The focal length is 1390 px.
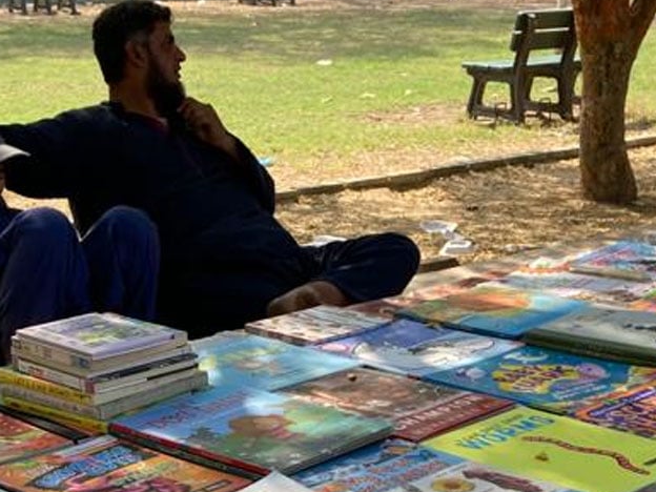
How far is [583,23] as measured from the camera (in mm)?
8233

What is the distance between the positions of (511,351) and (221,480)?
1096 millimetres

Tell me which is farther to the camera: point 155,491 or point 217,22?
point 217,22

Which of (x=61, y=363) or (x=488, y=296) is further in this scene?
(x=488, y=296)

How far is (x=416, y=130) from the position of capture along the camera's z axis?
11.5 meters

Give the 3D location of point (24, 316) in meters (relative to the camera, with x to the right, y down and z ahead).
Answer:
(-0.79, 0.18, 3.58)

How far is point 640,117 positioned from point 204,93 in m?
4.45

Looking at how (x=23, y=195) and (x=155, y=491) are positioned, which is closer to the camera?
(x=155, y=491)

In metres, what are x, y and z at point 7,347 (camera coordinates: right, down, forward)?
(-0.84, 0.27, 3.62)

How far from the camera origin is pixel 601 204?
8.45m

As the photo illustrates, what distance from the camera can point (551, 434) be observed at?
280cm

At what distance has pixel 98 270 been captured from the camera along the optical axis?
4014 millimetres

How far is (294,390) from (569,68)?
9.41 m

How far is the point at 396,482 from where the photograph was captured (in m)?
2.56

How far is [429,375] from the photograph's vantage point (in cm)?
324

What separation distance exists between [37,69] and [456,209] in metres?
9.12

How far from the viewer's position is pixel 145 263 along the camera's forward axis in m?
4.01

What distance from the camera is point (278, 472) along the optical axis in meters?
2.58

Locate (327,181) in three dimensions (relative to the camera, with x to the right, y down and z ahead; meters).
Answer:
(0.00, -0.42, 9.03)

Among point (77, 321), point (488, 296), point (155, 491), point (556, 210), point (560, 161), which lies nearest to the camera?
point (155, 491)

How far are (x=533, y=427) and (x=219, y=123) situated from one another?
7.37 ft

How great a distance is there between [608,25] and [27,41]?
560 inches

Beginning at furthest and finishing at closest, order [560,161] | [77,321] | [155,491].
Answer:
[560,161] > [77,321] > [155,491]
